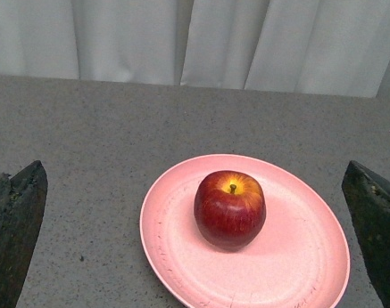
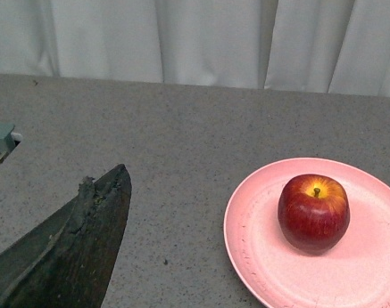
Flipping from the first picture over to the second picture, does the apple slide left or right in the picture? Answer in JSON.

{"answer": "right"}

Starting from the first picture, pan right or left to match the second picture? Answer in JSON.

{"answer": "left"}

